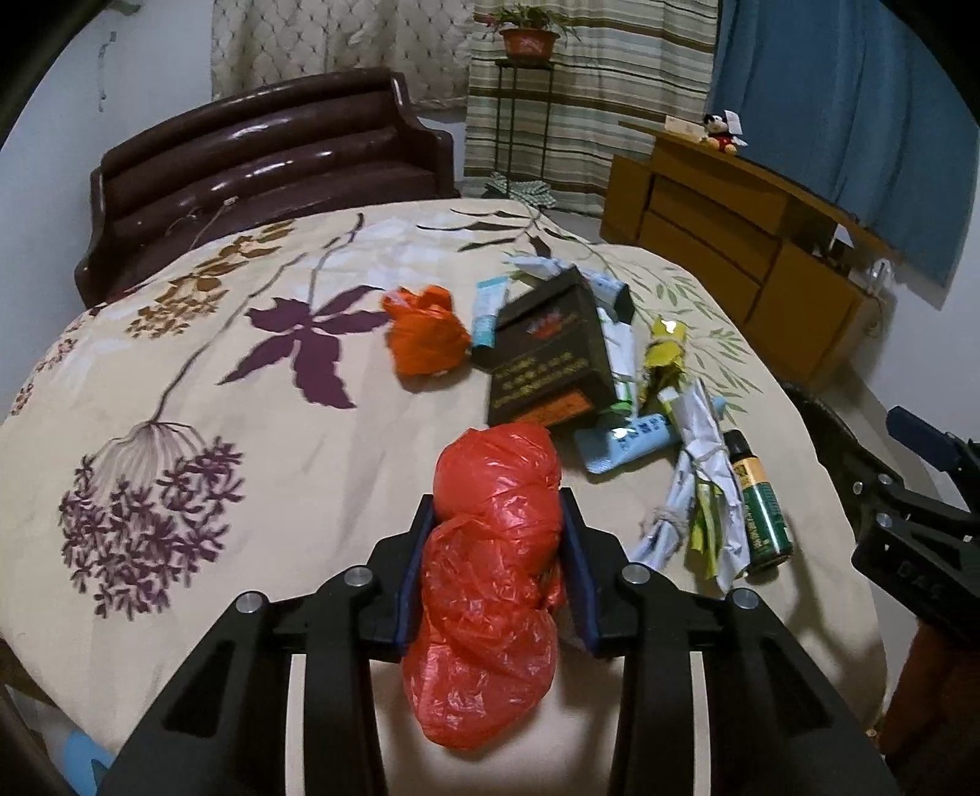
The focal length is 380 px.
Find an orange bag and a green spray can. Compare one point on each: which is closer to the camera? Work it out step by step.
Orange bag: at (423, 331), depth: about 17.6 cm
Green spray can: at (757, 503), depth: about 13.2 cm
Comparison: 13.2 < 17.6
Closer to the camera: green spray can
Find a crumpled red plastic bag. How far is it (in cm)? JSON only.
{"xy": [490, 576], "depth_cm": 7.9}
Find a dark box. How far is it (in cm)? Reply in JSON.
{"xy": [552, 362], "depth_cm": 15.5}
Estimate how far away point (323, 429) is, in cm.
17.0
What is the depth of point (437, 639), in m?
0.071
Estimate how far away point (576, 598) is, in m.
0.078
